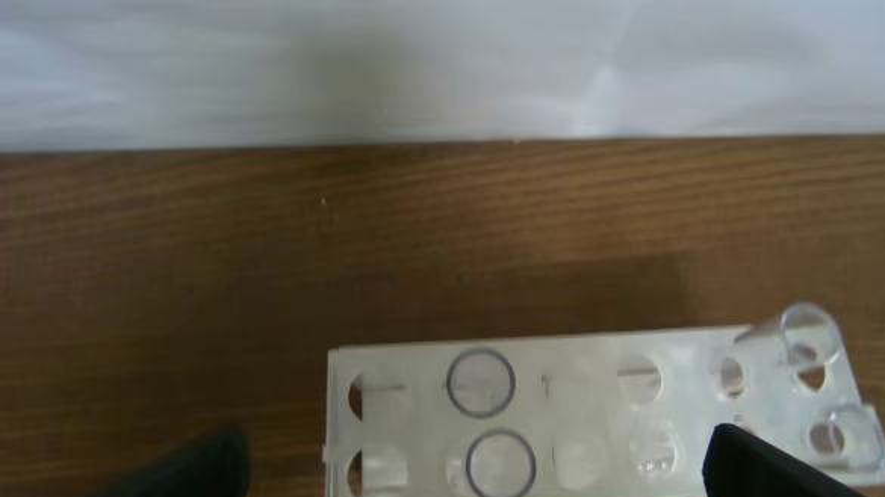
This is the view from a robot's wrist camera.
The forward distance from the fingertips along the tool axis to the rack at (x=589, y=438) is 0.047 m.
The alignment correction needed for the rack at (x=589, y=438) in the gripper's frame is 0.033 m to the right and 0.041 m down.
